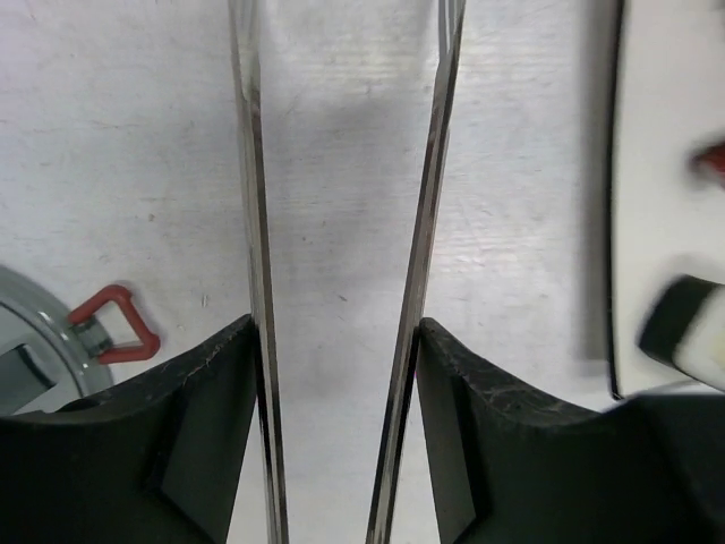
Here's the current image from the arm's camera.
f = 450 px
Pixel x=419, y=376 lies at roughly 137mm from the camera.
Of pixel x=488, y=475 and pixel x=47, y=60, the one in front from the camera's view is pixel x=488, y=475.
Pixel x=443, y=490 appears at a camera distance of 103mm.
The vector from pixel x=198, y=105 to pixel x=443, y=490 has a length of 170mm.
